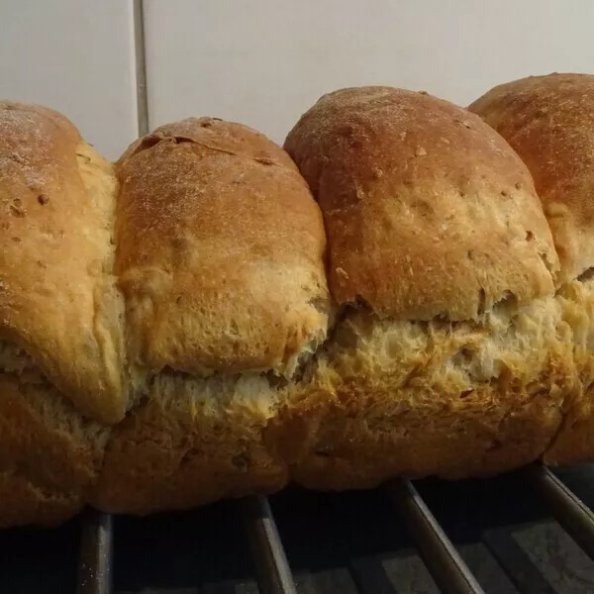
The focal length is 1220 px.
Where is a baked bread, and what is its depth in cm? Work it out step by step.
Position in the image: (426, 298)
Opposite edges: (411, 93), (438, 473)
Apparent span = √((438 − 411)² + (473 − 93)²) = 381 px
True span ≈ 12.5 cm
Distance from the camera = focal length × true span ÷ apparent span = 1220 × 12.5 ÷ 381 = 40.0 cm
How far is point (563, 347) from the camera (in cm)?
40.4
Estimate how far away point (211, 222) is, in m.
0.387
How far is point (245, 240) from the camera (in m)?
0.385
